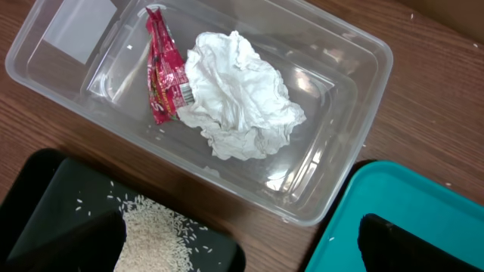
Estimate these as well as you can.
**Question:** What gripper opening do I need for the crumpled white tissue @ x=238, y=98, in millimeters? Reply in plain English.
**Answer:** The estimated width of the crumpled white tissue @ x=238, y=98 is 116 mm.

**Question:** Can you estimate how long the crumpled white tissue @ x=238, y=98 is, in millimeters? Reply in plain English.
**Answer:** The longest side of the crumpled white tissue @ x=238, y=98 is approximately 163 mm.

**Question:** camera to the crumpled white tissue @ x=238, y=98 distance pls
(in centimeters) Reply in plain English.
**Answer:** The estimated depth of the crumpled white tissue @ x=238, y=98 from the camera is 29.0 cm.

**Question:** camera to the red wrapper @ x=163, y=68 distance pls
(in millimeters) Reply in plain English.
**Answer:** Measured from the camera, the red wrapper @ x=163, y=68 is 300 mm away.

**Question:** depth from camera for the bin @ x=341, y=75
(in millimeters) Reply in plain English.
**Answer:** From where the picture was taken, the bin @ x=341, y=75 is about 324 mm away.

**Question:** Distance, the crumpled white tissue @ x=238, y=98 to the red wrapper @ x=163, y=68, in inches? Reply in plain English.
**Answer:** The direct distance between the crumpled white tissue @ x=238, y=98 and the red wrapper @ x=163, y=68 works out to 3.9 in.

